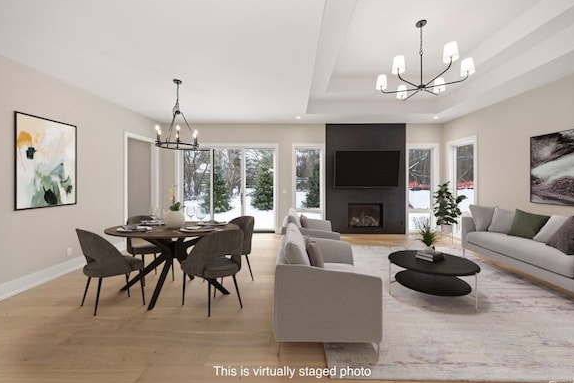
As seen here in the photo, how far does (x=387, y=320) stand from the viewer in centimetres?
257

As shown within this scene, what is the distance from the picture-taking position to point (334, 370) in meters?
1.94

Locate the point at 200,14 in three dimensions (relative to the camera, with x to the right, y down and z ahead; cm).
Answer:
(-74, -152, 228)

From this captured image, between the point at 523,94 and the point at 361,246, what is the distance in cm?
369

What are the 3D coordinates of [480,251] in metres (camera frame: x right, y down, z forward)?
(2.99, 0.92, 4.16)

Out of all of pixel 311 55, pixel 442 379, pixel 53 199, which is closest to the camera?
pixel 442 379

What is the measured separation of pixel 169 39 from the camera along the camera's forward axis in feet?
8.78

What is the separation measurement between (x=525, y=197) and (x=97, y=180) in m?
6.89

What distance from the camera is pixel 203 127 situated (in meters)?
6.49

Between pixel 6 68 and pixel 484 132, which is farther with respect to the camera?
pixel 484 132

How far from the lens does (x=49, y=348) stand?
2.24m

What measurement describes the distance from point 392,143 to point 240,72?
4.37 m

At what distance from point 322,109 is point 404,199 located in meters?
2.99

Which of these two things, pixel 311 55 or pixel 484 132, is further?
pixel 484 132

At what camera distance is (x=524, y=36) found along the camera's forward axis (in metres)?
3.01

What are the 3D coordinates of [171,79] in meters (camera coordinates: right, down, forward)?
(-1.58, -1.54, 3.69)

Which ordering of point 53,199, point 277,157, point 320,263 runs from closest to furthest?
point 320,263, point 53,199, point 277,157

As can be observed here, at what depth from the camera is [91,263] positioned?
9.32 feet

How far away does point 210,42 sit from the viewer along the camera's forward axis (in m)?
2.73

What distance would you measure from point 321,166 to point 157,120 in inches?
155

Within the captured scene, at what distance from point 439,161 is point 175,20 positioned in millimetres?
6279

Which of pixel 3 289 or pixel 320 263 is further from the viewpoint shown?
pixel 3 289

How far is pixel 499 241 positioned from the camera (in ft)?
12.3
